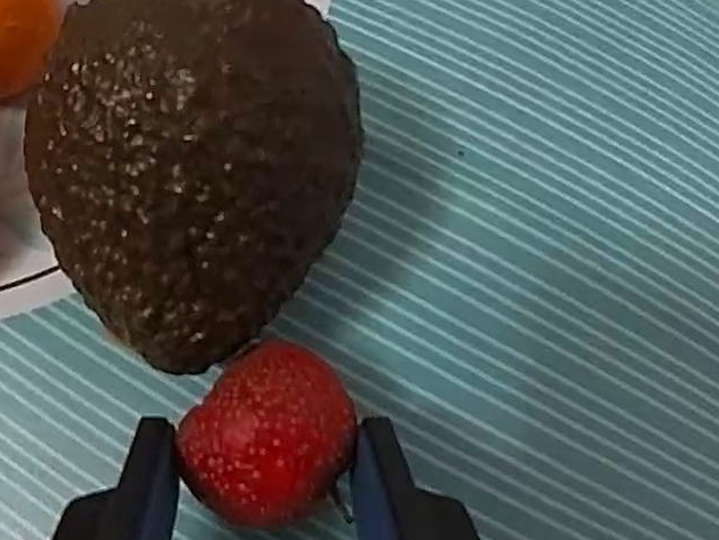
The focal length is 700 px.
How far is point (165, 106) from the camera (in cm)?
10.0
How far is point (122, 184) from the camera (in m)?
0.10
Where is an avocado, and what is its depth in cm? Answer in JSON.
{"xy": [193, 116], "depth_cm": 9.9}
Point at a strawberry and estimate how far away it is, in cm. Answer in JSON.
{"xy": [263, 446], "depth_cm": 10.9}
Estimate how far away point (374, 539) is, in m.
0.10
